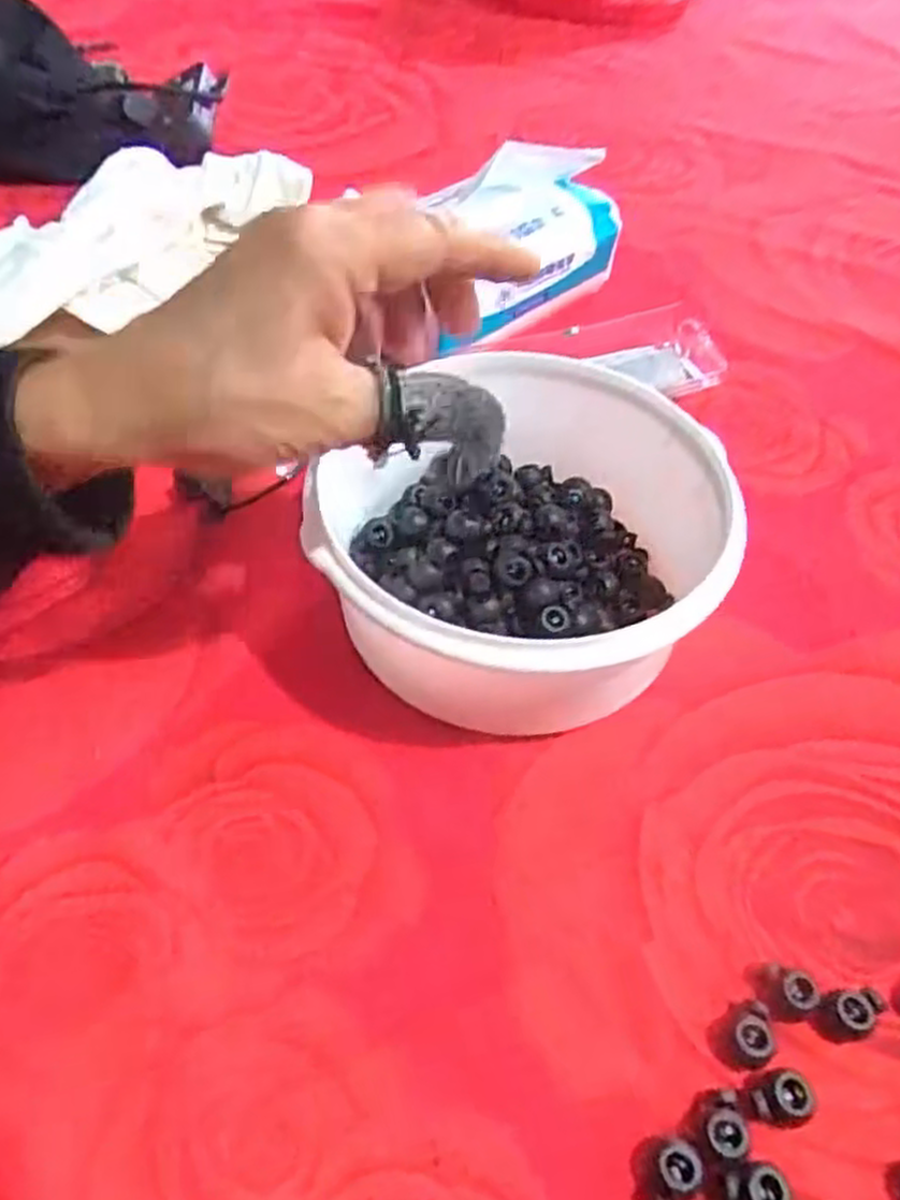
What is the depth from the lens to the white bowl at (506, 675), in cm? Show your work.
Opposite edges: (299, 544), (746, 544)
Real size across the line of sight ~ 18.6 cm
Apparent size = 746 - 299 = 447 px
Focal length ~ 850 px
Distance = focal length * real size / apparent size = 850 * 18.6 / 447 = 35.4 cm
